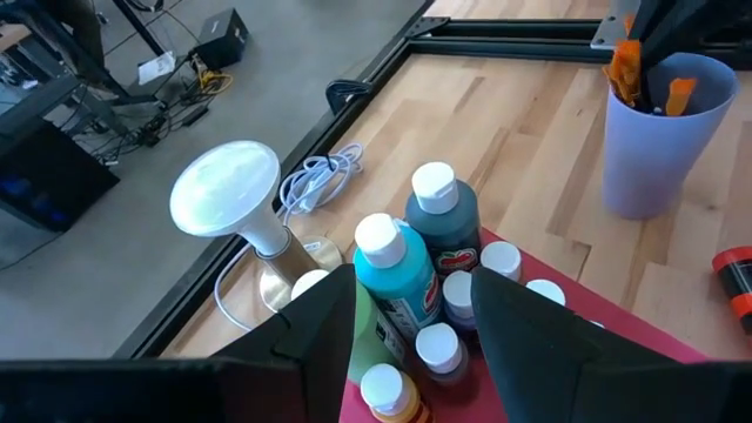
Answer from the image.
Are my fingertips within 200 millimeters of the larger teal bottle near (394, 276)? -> yep
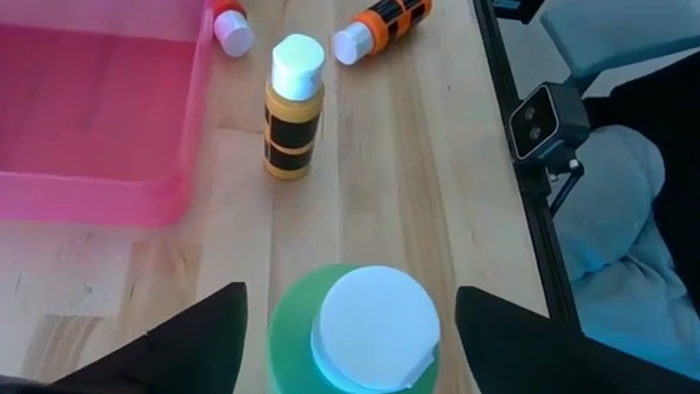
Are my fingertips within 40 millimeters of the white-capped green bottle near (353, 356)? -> yep
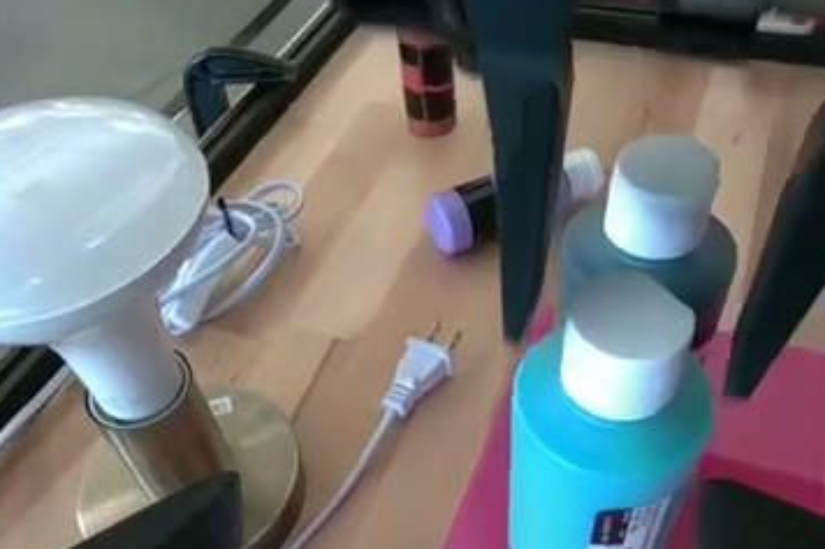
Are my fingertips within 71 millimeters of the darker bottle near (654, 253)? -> nope
